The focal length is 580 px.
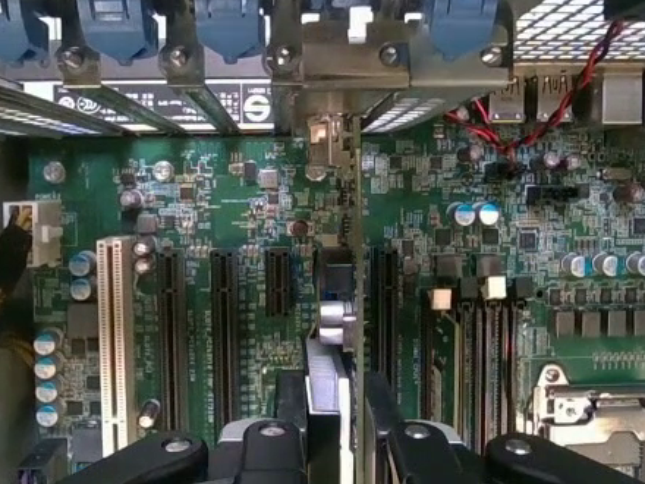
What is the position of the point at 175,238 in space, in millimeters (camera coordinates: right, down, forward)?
(-56, -2, 218)

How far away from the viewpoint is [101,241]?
0.204 metres

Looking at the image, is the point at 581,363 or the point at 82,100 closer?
the point at 82,100

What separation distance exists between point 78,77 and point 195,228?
0.112 m

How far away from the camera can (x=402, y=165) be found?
0.221 m

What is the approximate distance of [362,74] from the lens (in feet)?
0.370

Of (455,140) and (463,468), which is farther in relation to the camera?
(455,140)

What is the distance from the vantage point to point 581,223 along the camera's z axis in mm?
230

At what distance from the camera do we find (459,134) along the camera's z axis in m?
0.223

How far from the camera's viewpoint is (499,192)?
22.6 centimetres

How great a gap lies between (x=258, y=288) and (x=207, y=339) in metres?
0.028

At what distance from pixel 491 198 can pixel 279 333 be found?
0.097 m

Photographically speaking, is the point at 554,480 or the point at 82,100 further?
the point at 82,100

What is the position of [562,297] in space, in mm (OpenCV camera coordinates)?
(93, 21, 232)

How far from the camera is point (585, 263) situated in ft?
0.749

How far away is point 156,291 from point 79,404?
5.4cm

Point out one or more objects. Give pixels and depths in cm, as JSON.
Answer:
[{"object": "metal bracket", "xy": [312, 75], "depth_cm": 11.2}, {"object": "blue clips", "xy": [113, 24], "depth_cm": 9.4}]

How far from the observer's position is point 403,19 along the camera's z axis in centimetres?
10.9
